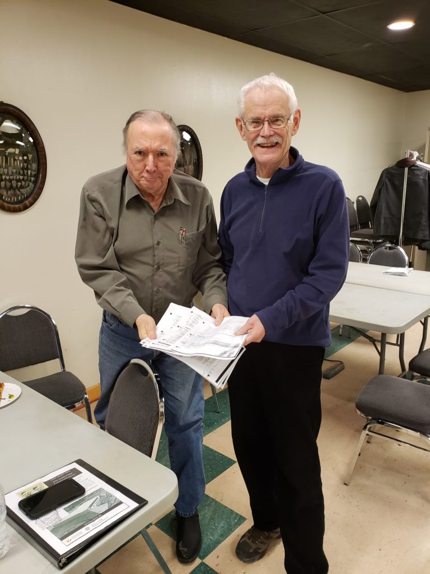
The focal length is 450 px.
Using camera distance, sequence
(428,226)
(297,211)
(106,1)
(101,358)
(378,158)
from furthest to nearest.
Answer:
(378,158), (428,226), (106,1), (101,358), (297,211)

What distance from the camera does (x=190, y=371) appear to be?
5.49ft

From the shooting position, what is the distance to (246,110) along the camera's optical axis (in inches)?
52.2

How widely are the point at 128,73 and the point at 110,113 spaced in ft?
1.08

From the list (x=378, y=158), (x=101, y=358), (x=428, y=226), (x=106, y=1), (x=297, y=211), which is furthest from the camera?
(x=378, y=158)

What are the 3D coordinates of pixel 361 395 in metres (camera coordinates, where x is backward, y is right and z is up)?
(-2.12, 0.70, -0.52)

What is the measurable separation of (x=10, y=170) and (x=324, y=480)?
2385 mm

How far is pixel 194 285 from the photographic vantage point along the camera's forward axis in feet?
5.61

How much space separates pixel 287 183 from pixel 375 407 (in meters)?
1.21

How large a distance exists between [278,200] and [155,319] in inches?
24.2

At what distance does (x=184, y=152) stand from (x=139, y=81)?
65 centimetres

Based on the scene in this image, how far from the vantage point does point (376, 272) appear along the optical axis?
353 cm

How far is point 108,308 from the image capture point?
1510 mm

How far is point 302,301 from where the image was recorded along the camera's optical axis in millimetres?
1296

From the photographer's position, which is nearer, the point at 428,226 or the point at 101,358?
the point at 101,358

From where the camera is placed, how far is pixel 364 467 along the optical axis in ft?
7.72

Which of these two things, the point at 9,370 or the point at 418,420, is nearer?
the point at 418,420

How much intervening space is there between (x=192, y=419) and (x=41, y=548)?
0.92 metres

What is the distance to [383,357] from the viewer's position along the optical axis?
2.68 m

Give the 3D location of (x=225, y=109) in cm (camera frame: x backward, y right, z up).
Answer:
(-391, 10, 156)

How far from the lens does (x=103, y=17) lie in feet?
9.27

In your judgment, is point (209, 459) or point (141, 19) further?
point (141, 19)

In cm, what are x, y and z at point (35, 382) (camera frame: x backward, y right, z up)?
(-237, -95, -50)
